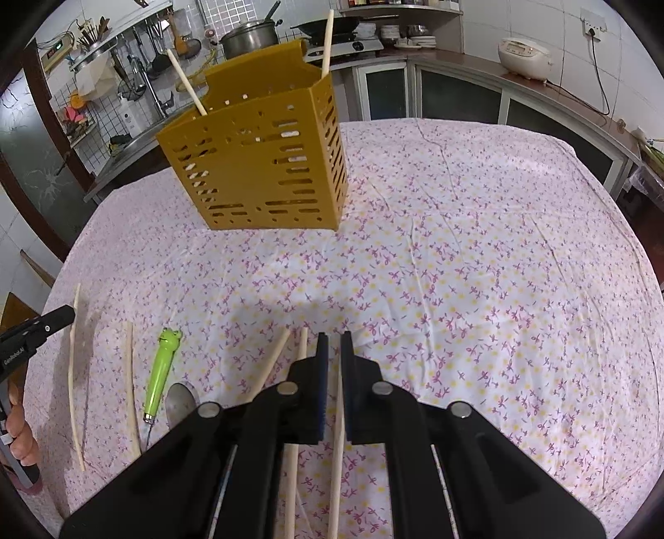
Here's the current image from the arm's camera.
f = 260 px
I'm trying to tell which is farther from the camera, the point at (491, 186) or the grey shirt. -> No grey shirt visible
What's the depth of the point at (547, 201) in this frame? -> ~21.3 cm
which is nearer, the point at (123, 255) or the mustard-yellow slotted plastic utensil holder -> The mustard-yellow slotted plastic utensil holder
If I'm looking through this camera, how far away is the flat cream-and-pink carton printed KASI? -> Not found
